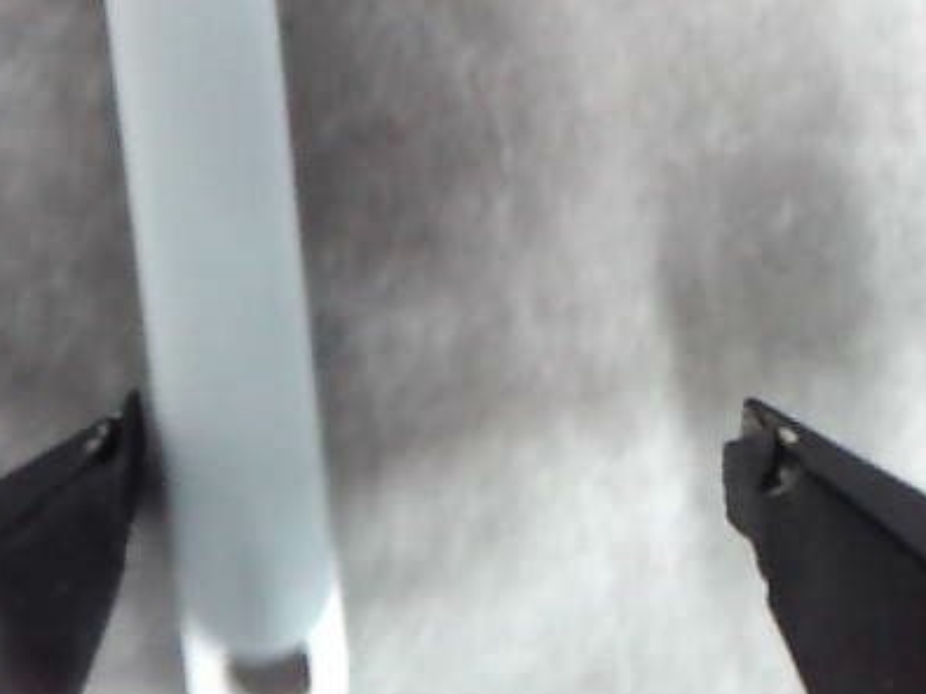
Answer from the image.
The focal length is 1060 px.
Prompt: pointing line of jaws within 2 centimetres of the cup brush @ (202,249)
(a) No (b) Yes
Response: (a)

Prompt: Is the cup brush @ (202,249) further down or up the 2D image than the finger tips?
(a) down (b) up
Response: (b)

